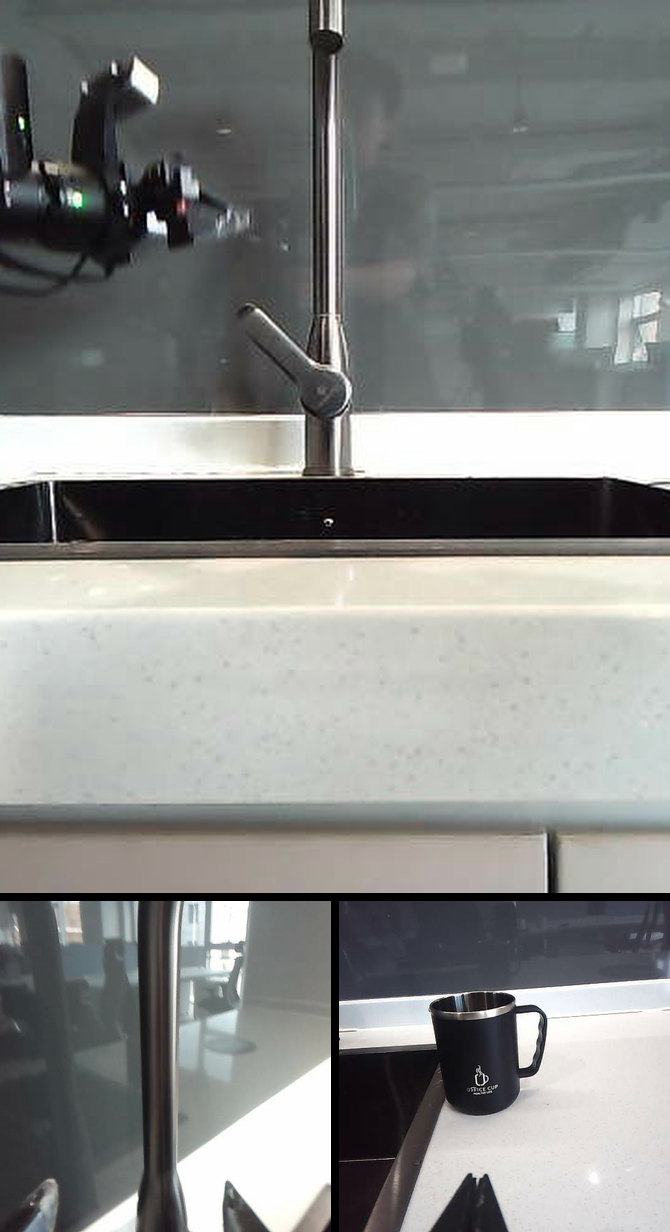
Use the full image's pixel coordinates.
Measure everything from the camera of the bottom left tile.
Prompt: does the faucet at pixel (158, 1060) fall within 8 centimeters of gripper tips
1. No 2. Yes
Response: 1. No

